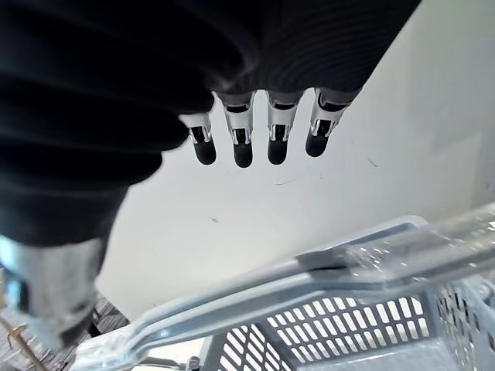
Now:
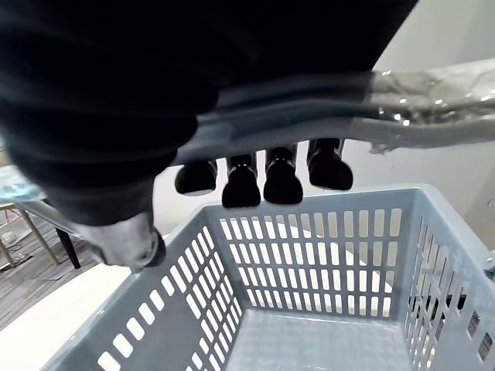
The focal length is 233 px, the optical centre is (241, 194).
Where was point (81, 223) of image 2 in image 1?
on the gripper
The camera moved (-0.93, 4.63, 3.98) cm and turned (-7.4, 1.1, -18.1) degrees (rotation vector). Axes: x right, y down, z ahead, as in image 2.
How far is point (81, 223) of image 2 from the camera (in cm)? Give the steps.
Same point in image 1: it moves with the camera, so can't triangulate
Estimated depth ≈ 7.9 cm
